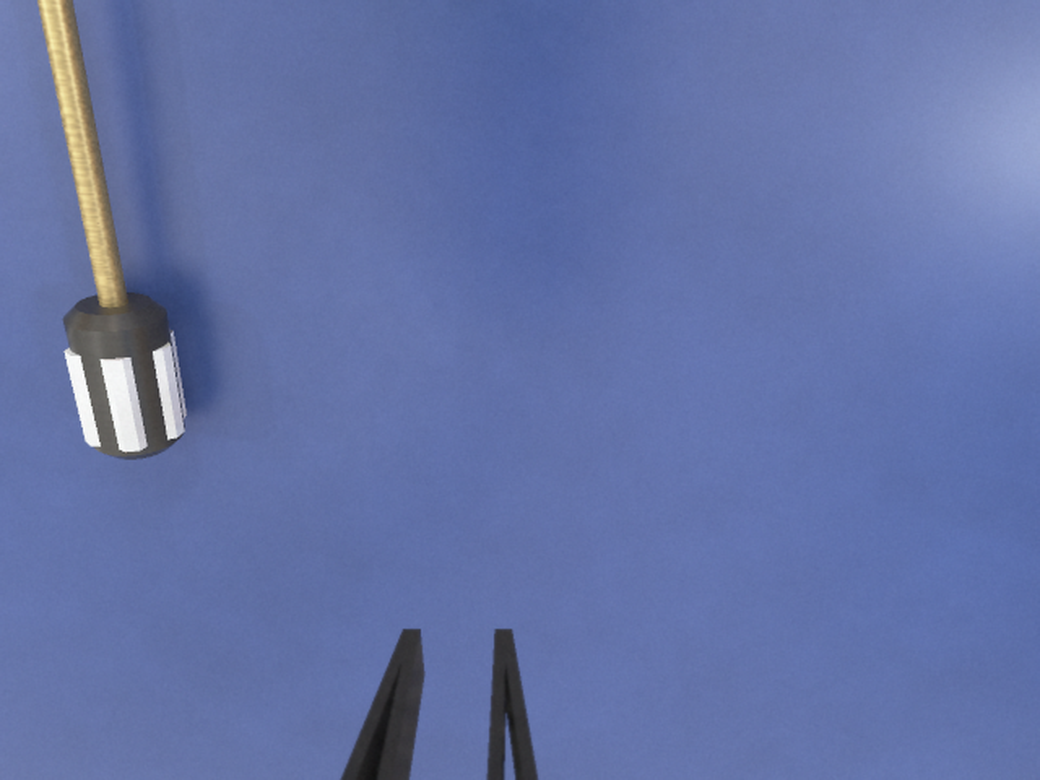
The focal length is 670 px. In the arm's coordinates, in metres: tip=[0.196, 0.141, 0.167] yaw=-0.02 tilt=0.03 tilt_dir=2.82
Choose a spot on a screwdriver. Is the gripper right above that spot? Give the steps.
Screwdriver: pixel (114, 322)
Going straight down, the gripper lands at: (495, 391)
Gap right in the image ≈ -0.089 m
Gap up in the image ≈ 0.026 m
Image right, in the arm's axes = (cos(yaw), sin(yaw)) = (cos(-0.02), sin(-0.02)) = (1.000, -0.020)
Image up, in the arm's axes = (-sin(yaw), cos(yaw)) = (0.020, 1.000)
Move = gap right · image right + gap up · image up = -0.089 · (1.000, -0.020) + 0.026 · (0.020, 1.000) = (-0.088, 0.028) m
New position = tip + move = (0.196, 0.141) + (-0.088, 0.028) = (0.108, 0.169) m
Distance to move = √((-0.088)² + 0.028²) = 0.092 m
Lined up (within 0.02 m)? 0.092 ≥ 0.02, so no
